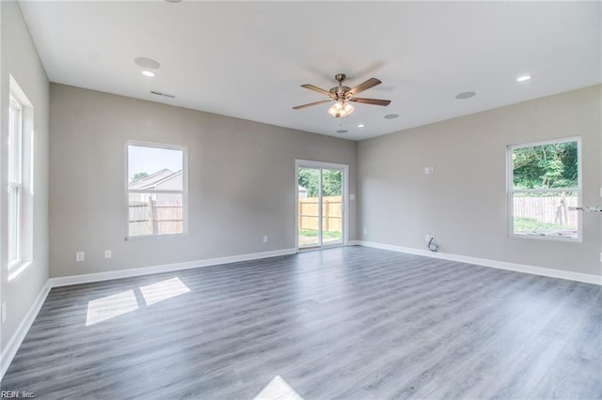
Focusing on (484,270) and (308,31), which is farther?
(484,270)

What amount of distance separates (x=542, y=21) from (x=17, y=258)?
5488mm

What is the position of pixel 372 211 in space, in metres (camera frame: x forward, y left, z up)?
(7.31, -1.83, -0.30)

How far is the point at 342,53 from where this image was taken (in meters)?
3.18

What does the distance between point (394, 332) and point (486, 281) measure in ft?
8.19

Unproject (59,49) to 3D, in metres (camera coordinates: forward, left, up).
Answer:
(3.12, 2.66, 1.67)

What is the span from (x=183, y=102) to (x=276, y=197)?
2.56 metres

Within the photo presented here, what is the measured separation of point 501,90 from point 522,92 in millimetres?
403

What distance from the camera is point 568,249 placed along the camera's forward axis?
14.1ft

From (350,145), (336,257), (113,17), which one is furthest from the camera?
(350,145)

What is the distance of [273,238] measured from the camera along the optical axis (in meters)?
6.12

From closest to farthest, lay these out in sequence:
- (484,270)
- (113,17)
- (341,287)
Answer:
1. (113,17)
2. (341,287)
3. (484,270)

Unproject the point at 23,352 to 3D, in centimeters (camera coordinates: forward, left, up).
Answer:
(222, 218, -120)

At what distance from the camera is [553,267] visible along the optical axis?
4457mm

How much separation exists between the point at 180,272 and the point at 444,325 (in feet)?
12.9

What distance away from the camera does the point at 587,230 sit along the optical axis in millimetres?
4152

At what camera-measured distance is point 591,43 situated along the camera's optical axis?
9.89 ft

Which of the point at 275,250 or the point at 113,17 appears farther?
the point at 275,250

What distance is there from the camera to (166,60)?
3365 millimetres

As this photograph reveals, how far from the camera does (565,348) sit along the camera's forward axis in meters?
2.29

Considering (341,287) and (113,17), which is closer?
(113,17)

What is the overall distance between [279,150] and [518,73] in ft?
13.9

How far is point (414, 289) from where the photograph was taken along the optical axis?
3.83 metres
